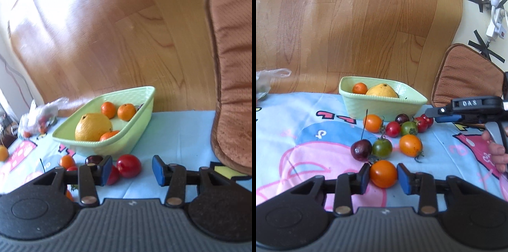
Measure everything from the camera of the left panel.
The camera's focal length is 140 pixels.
### Estimate the camera's range to the red tomato near column 129, row 166.
159 mm

### Estimate the camera's range to pixel column 49, row 138.
374 mm

### Estimate the camera's range to pixel column 125, row 133.
166 mm

### Estimate the camera's range to pixel column 74, row 123.
290 mm

